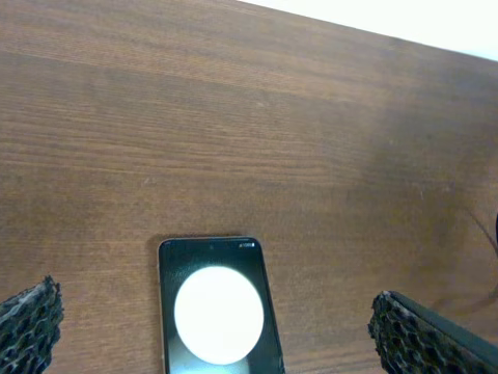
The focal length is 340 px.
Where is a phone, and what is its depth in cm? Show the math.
Location: (219, 328)
Opposite edges: (160, 309), (271, 304)
Span in the image = √((271 - 160)² + (309 - 304)²) = 111 px
Physical span ≈ 7.1 cm
Distance = focal length · physical span / span in the image = 340 · 7.1 / 111 = 21.7 cm
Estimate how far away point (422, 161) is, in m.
0.36
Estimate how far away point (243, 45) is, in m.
0.37
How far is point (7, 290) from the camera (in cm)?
18.7
